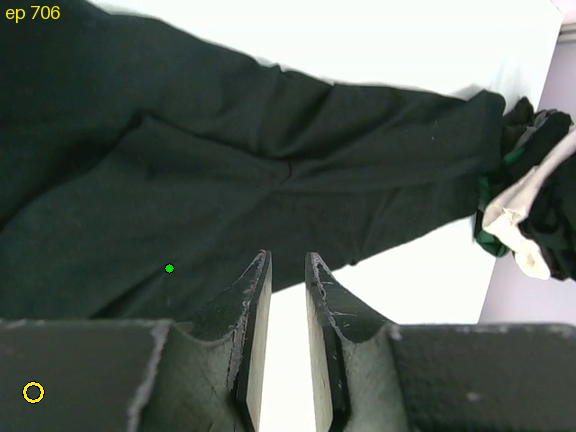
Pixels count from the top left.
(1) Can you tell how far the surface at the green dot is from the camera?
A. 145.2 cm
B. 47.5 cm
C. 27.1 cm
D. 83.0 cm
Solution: C
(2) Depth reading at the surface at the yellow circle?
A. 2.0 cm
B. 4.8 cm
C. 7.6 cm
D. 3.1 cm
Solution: D
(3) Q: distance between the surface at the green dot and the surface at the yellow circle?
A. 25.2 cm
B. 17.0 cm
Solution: A
